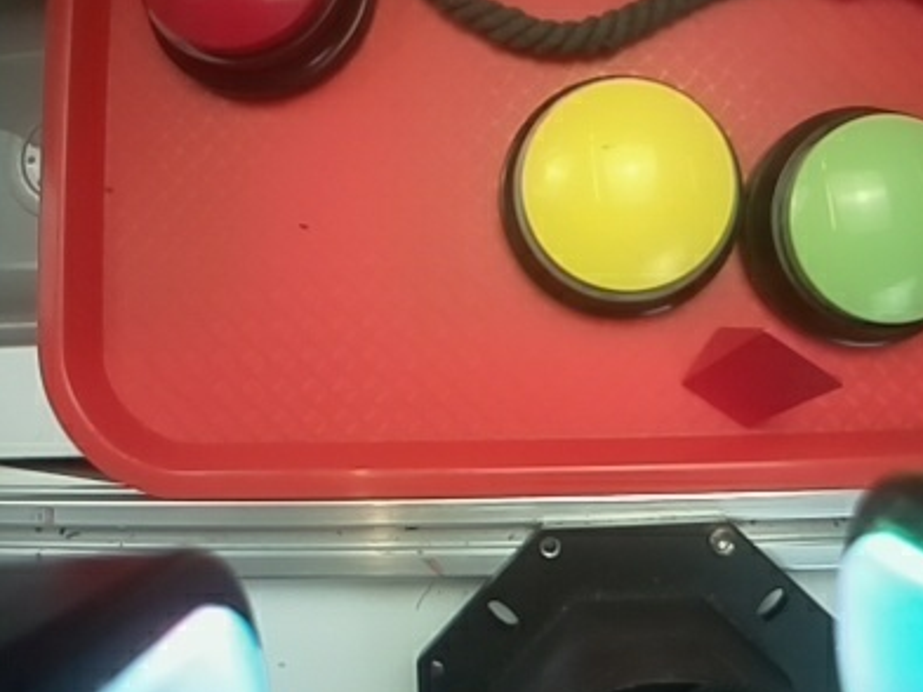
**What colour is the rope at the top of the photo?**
Dark greyish brown

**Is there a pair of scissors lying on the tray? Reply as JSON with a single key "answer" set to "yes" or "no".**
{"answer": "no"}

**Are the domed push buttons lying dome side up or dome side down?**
They are lying dome side up.

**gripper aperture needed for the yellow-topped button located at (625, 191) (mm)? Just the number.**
76

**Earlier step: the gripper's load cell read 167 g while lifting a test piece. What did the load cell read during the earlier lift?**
167 g

